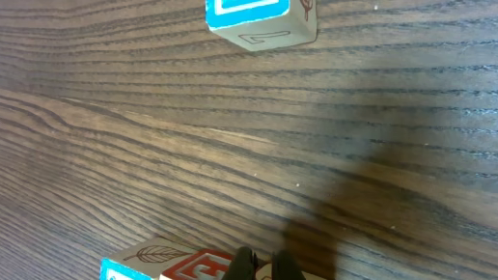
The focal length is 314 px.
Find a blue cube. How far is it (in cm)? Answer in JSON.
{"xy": [255, 5], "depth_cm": 9.5}
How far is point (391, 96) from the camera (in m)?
0.11
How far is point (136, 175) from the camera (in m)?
0.16
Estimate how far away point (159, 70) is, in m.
0.15
